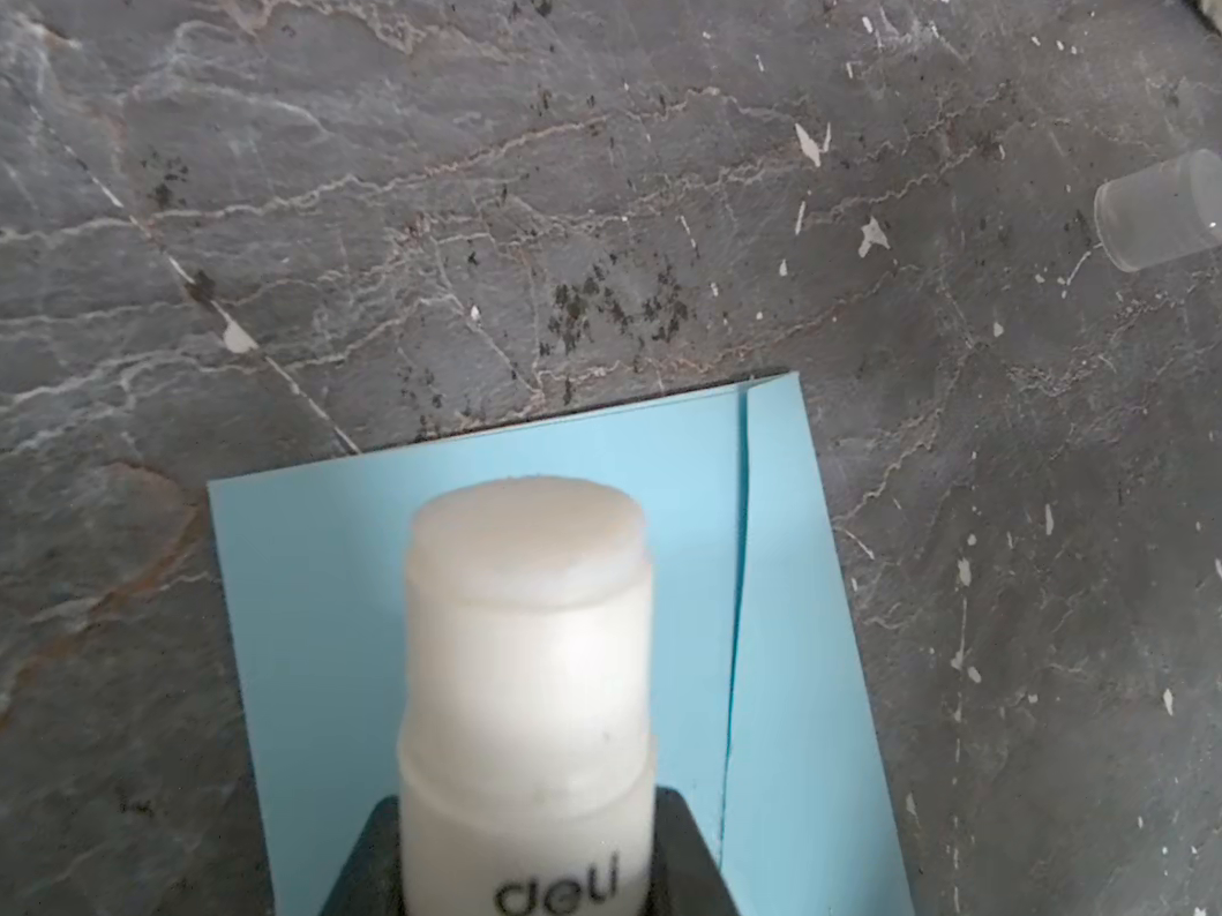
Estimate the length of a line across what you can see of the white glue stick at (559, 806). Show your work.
Actual size ≈ 2.3 cm
Edge pixels: (400, 806), (652, 806)
Apparent size = 652 - 400 = 252 px
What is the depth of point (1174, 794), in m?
0.195
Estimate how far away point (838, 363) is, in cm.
16.3
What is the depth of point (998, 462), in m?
0.184
